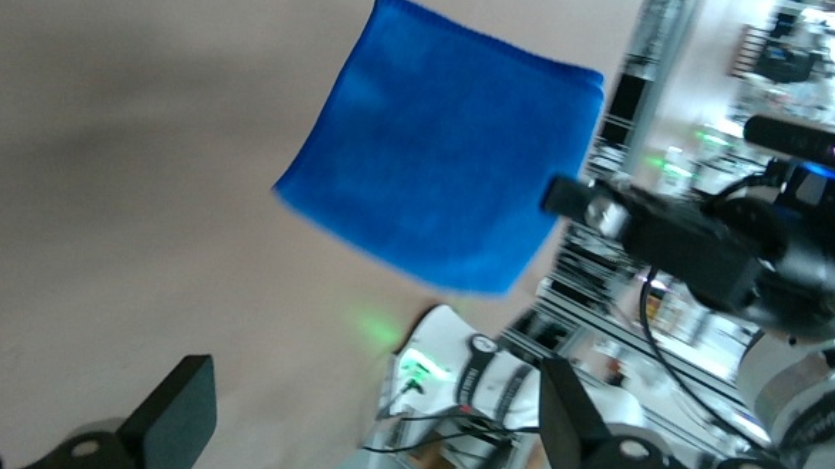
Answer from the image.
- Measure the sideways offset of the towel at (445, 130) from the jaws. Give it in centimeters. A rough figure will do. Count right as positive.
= 3
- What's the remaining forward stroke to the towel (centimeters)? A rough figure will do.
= 16
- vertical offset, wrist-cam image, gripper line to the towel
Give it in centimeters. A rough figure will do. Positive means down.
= -8
